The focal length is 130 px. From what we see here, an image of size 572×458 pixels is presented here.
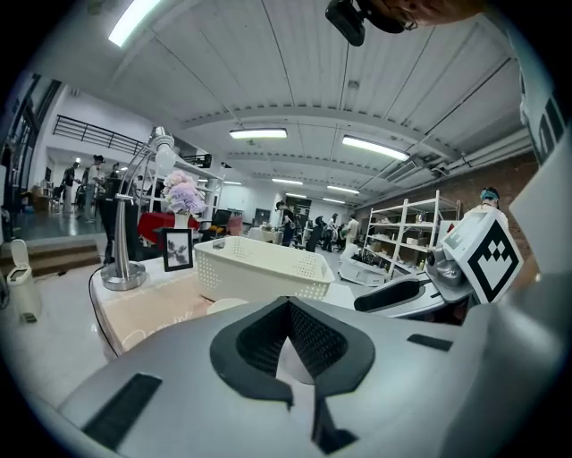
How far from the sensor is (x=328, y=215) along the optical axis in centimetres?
508.5

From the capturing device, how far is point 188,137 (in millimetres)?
2563

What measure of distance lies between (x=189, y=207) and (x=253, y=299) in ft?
1.242

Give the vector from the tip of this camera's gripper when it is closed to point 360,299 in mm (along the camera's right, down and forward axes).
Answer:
(107, 51, 71)

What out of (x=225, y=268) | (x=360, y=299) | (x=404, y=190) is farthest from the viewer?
(x=404, y=190)

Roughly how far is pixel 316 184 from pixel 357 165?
5.371 ft

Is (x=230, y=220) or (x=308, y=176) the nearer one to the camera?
(x=230, y=220)

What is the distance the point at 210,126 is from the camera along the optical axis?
231.4cm

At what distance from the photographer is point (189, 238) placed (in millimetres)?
458

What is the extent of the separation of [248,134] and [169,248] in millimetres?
2613

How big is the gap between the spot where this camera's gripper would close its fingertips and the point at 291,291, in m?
0.178

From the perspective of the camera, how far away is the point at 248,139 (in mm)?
2567

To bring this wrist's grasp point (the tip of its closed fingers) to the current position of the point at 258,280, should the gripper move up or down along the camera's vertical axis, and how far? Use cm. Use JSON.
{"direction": "down", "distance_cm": 5.2}

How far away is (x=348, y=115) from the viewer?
1.577 meters

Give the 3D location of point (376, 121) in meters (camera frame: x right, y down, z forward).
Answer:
(1.390, -1.700, 1.493)

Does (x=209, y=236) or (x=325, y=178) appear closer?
(x=209, y=236)

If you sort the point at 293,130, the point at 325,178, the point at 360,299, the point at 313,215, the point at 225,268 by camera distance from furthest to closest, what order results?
the point at 313,215 > the point at 325,178 > the point at 293,130 > the point at 225,268 > the point at 360,299

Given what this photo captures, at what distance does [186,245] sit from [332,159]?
3831mm

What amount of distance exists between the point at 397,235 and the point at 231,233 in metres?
4.186

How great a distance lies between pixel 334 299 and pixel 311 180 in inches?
189.72

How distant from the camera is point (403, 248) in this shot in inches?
98.07

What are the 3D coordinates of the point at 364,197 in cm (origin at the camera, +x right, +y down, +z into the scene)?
(296.7, -131.7, 463.5)

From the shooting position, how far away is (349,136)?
70.84 inches

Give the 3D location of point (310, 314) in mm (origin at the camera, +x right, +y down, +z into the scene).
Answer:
(15, 51, 76)

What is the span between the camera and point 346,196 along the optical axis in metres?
4.700

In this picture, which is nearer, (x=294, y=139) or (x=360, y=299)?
(x=360, y=299)

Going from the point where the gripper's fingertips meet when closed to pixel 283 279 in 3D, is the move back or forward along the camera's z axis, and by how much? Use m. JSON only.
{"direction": "forward", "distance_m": 0.161}
